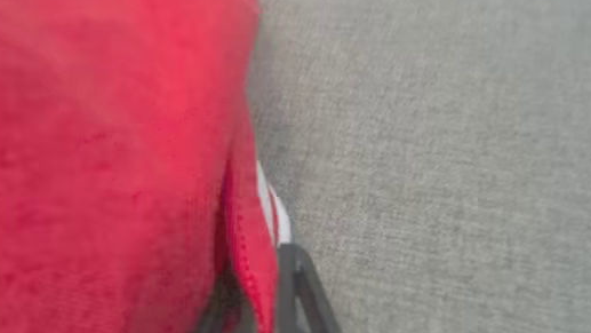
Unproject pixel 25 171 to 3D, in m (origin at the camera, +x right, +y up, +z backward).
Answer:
(-0.035, -0.001, -0.071)

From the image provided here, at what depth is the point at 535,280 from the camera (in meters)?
0.11

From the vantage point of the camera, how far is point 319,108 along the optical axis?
151 mm

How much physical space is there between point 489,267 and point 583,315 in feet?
0.06

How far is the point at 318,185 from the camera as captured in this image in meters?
0.14

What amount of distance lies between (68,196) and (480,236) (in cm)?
8.5

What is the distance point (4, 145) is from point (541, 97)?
0.400ft

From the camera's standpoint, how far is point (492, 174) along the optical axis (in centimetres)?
13.1

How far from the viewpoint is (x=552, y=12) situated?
0.16 meters

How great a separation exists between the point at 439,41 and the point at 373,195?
55 millimetres

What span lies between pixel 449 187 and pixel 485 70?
3.9 centimetres

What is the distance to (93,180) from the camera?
75 mm

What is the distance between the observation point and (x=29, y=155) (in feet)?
0.24

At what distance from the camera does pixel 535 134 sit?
13.6cm

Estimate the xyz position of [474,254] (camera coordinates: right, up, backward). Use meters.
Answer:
(0.037, -0.019, -0.119)

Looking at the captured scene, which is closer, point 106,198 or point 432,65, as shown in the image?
point 106,198

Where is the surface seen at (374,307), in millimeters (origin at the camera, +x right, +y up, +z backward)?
(16, -29, -115)

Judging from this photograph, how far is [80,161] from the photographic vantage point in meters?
0.07

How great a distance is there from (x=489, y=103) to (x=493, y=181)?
0.02 m
